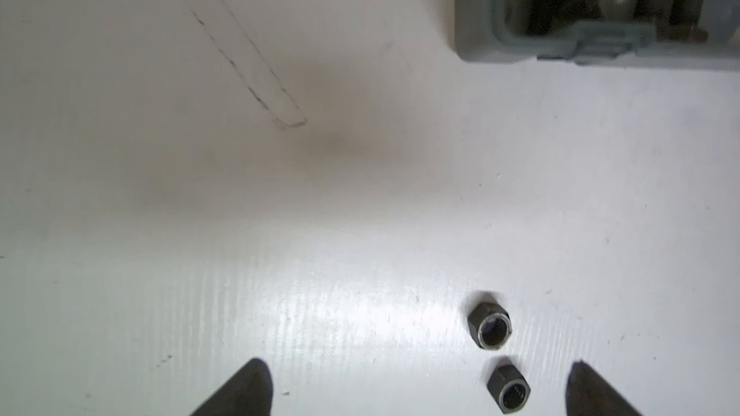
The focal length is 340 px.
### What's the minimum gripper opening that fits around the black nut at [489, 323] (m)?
Approx. 0.023 m.

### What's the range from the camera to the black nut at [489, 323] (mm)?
Approx. 184 mm.

